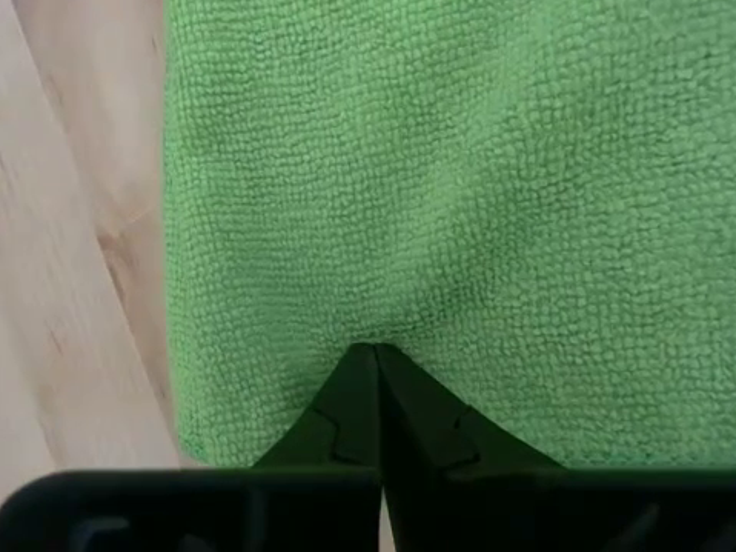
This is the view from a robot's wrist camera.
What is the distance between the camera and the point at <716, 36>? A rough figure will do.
9 centimeters.
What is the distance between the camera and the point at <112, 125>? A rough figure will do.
13 centimeters.
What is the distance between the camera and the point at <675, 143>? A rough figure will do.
10 centimeters.
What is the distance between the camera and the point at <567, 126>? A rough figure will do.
10 centimeters.
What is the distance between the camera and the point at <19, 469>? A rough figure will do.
15 centimeters.
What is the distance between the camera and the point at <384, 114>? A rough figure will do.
11 centimeters.
